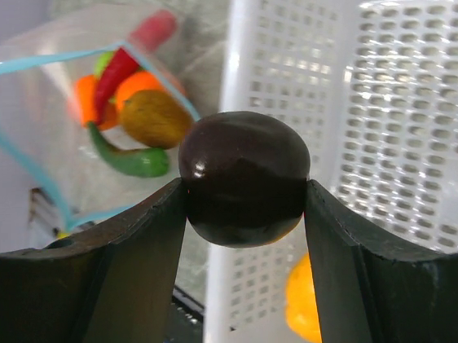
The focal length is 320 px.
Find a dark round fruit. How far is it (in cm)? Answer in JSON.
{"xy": [245, 162], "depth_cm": 12.8}
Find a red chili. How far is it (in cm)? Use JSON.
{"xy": [156, 29], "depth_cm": 34.8}
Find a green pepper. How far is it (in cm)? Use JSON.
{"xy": [142, 162], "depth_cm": 30.9}
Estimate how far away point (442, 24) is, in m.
0.221
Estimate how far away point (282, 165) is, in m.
0.131
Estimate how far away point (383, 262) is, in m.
0.054
